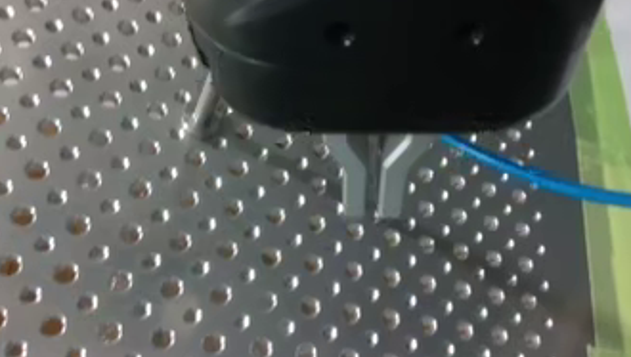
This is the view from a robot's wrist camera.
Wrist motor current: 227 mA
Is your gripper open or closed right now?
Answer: Your gripper looks nearly closed, with only a narrow gap between its fingertips.
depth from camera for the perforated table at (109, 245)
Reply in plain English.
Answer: Its depth is about 23.7 cm.
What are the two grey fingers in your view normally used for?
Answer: Gripping and holding objects
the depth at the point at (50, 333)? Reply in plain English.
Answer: Depth: 21.9 cm.
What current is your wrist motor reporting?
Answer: Your wrist motor is reporting a current of 227 mA.
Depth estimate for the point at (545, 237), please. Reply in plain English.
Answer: I'd estimate 32.0 cm.
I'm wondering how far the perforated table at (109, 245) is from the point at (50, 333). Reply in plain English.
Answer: I'd say 3.9 cm.
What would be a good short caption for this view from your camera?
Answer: A black gripper with grey fingers hovers over a metal surface full of holes, with a blue cord to one side.
